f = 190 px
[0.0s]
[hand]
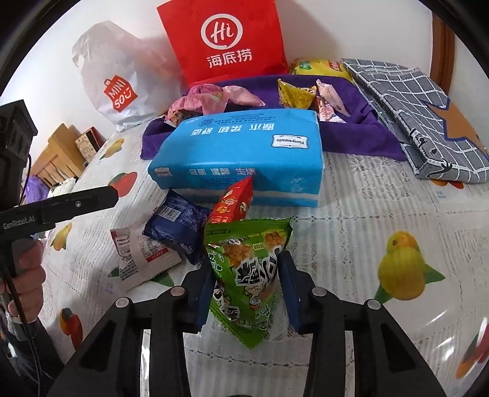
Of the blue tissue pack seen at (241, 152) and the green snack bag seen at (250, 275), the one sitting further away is the blue tissue pack.
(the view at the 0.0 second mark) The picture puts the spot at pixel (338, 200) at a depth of 6 inches.
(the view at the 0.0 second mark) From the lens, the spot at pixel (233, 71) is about 12 inches away.
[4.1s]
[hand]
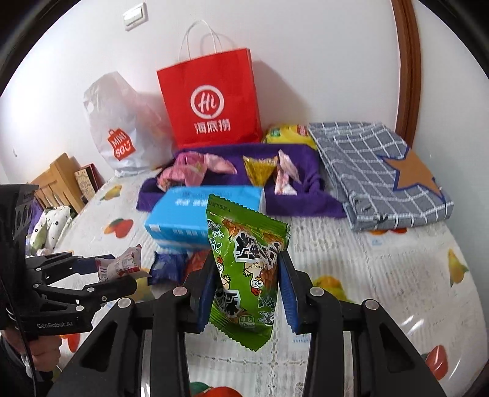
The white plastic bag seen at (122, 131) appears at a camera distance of 16 inches.
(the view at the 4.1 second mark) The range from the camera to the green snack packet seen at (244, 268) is 4 inches.
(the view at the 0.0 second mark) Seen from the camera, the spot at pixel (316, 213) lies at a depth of 6 inches.
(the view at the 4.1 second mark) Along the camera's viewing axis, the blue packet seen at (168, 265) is 8 inches out.
